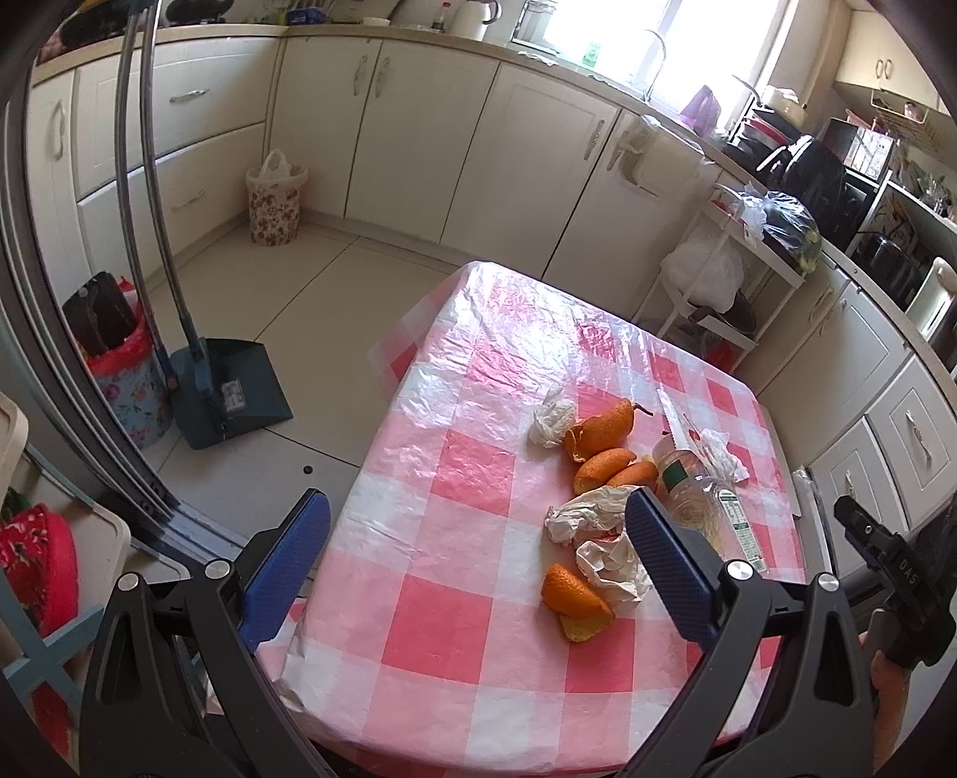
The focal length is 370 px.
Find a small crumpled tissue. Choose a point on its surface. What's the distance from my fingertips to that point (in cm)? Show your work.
Where the fingertips would meet: pixel (475, 485), depth: about 13.1 cm
Small crumpled tissue: pixel (554, 418), depth: about 29.1 cm
Forward = object depth - fingertip depth = 29.1 - 13.1 = 16.0 cm
Right of the fingertips: about 6.3 cm
Down from the fingertips: about -1.2 cm
Distance = sqrt(forward^2 + right^2 + down^2) = sqrt(16.0^2 + 6.3^2 + (-1.2)^2) = 17.2 cm
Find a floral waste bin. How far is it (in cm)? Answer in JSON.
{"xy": [274, 204], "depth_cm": 94.5}
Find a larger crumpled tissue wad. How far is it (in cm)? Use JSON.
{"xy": [605, 539], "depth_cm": 22.0}
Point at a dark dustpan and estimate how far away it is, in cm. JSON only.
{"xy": [234, 389], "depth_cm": 67.1}
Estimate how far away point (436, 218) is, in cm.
112.3
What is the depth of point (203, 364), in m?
0.543
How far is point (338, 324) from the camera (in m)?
0.916
